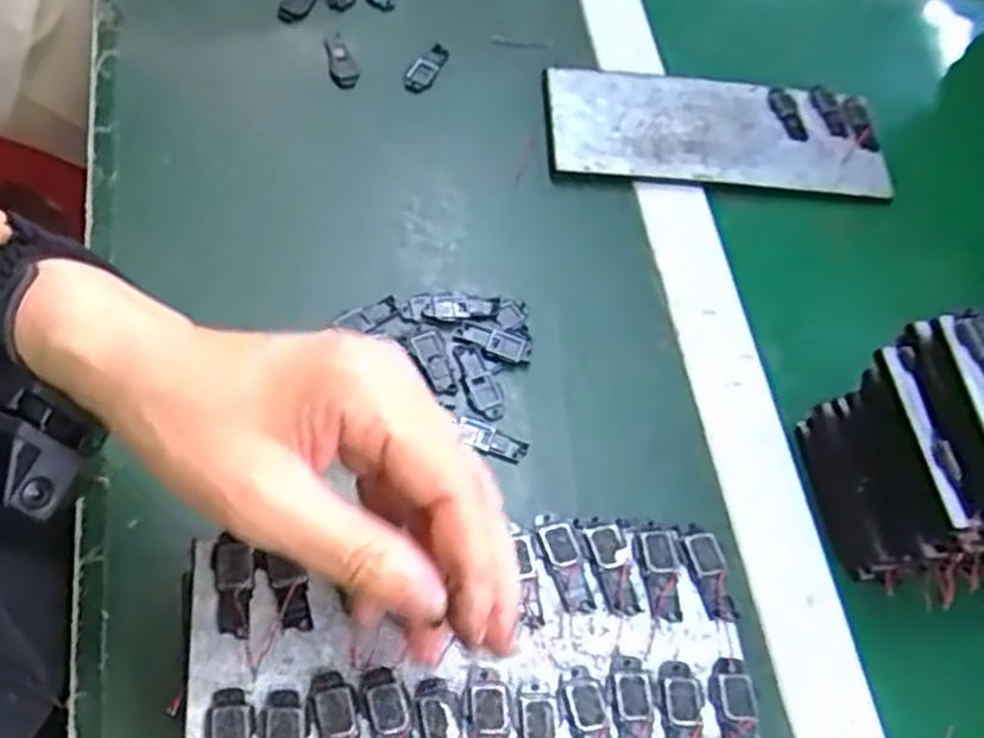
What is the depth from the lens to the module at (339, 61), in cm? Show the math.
Edges: (328, 36), (350, 89)
Actual size across the view ≈ 3.4 cm
Apparent size = √((350 - 328)² + (89 - 36)²) = 57 px
Focal length ≈ 830 px
Distance = focal length · actual size / apparent size = 830 · 3.4 / 57 = 49.5 cm
